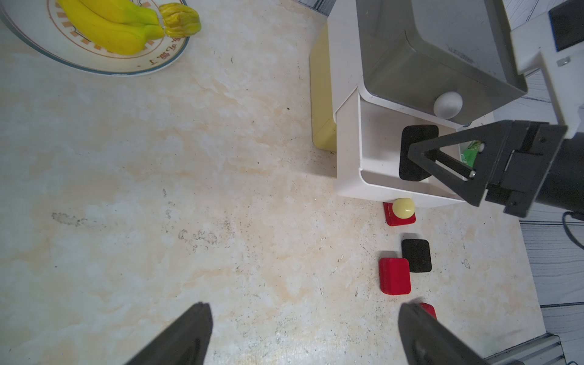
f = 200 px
from the fingertips, is the white knob at pixel (449,102) under 20 in away
Yes
Side offset from my fingertips to the pale-yellow knob at pixel (404,208)?
5.7 in right
tcp to the pale-yellow knob at pixel (404,208) along the approach axis, how far
7.1 in
